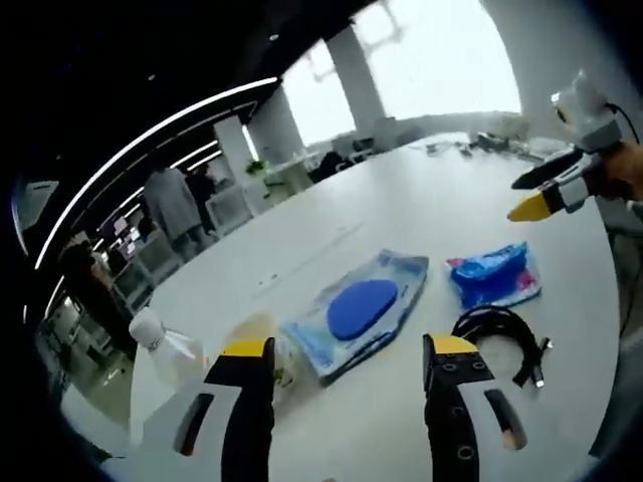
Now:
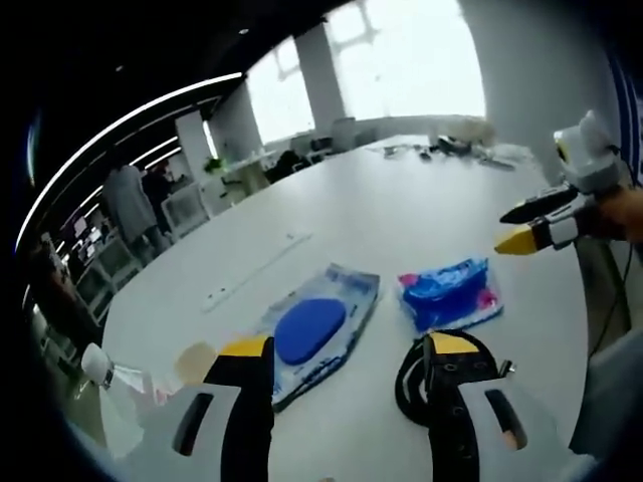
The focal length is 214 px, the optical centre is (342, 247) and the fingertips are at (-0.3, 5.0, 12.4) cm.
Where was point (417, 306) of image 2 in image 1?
[463, 285]
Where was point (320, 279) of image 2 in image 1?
[372, 264]
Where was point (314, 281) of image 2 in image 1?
[366, 266]
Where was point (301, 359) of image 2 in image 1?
[353, 335]
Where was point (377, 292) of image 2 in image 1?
[426, 274]
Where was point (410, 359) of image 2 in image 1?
[460, 332]
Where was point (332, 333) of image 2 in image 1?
[384, 310]
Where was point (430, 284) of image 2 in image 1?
[475, 267]
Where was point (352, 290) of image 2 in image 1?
[403, 272]
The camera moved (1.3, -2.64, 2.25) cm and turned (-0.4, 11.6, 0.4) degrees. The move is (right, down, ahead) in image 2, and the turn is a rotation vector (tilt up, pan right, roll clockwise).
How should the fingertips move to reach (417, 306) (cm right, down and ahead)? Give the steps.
In image 1: (463, 285)
Lens distortion: noticeable, but triangulation still works here
With the camera's turn undone = (463, 285) rotated by (0.4, -11.6, -0.4) degrees = (411, 280)
Disparity in y = 280 - 306 = -26 px
Pixels from centre = 280 - 247 = 33 px
Depth = (focal length * move down - pixels from centre * move ahead) / disparity = (214 * (-2.64) - 33 * 2.25) / (-26) = (-564.96 - 74.25) / (-26) = -639.21 / (-26) = 24.6 cm
Right of the camera ≈ 9.2 cm
Down from the camera ≈ 7.3 cm
Offset = (right, down, depth) - fingertips = (9.2, 7.3, 24.6) - (-0.3, 5.0, 12.4) = (9.5, 2.3, 12.2) cm
If I closed now, would that point be between the fingertips? no
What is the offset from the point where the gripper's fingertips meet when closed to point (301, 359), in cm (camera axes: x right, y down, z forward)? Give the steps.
In image 1: (353, 335)
Lens distortion: too large to triangulate
Estimated depth ≈ 22.2 cm
Right of the camera ≈ -4.8 cm
Down from the camera ≈ 13.1 cm
Offset = (right, down, depth) - fingertips = (-4.8, 13.1, 22.2) - (-0.3, 5.0, 12.4) = (-4.5, 8.1, 9.8) cm
If I closed now, would that point be between the fingertips? no
